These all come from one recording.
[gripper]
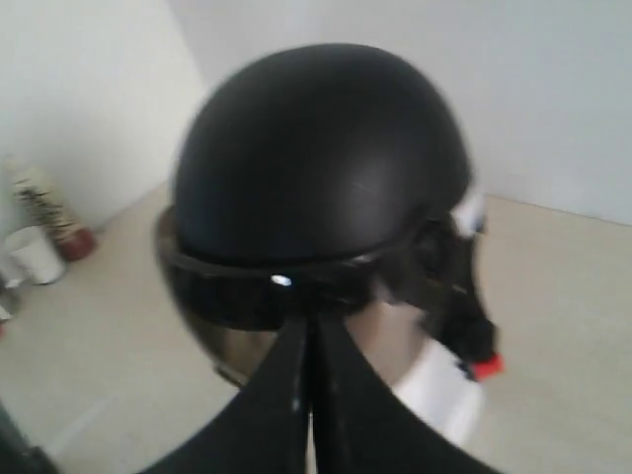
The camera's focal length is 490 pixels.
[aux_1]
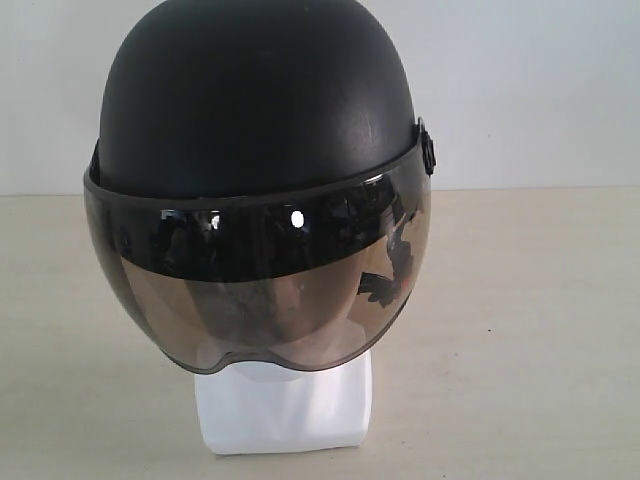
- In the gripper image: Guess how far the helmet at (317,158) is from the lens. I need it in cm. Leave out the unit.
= 26.6
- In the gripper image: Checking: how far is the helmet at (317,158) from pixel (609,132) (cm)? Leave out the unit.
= 52.1
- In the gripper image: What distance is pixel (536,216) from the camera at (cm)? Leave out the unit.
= 73.6
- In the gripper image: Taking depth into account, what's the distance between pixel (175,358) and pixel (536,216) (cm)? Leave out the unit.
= 56.6
